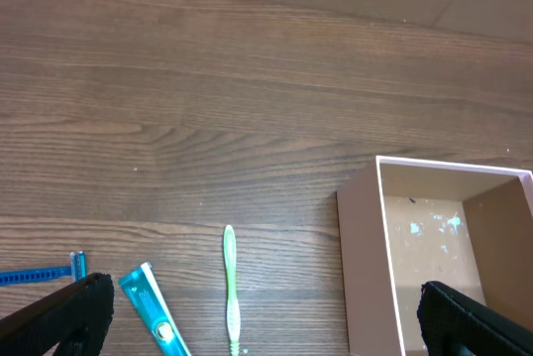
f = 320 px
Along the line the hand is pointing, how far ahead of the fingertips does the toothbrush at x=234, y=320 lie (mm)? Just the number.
156

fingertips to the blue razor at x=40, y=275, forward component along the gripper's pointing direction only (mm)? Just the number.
166

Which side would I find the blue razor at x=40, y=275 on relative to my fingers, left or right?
left

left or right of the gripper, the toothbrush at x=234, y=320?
left

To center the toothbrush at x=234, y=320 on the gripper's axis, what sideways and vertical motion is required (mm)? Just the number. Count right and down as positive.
(-30, 198)

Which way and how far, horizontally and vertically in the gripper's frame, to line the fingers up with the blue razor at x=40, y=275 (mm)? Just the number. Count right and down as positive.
(-218, 149)

